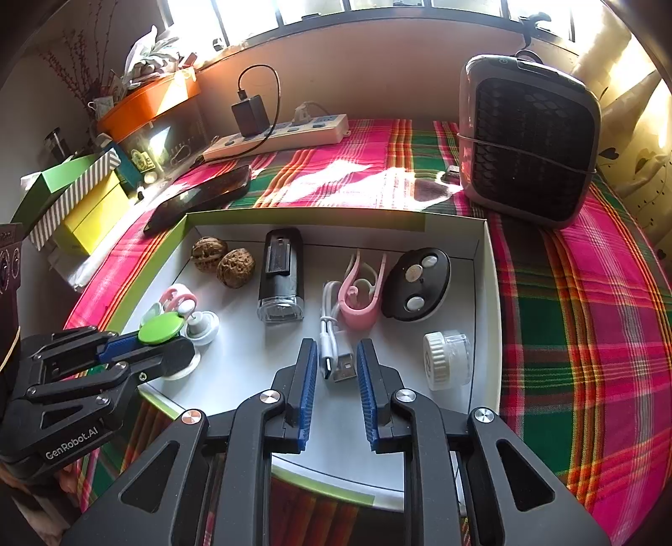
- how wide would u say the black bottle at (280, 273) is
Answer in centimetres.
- 2.5 cm.
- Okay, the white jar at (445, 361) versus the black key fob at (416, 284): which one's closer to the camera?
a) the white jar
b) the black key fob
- a) the white jar
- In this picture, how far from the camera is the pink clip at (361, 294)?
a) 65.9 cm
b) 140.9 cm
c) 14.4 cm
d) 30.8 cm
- c) 14.4 cm
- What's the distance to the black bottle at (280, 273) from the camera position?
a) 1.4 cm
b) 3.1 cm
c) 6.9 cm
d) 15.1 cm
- d) 15.1 cm
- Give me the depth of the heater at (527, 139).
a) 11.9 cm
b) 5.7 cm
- a) 11.9 cm
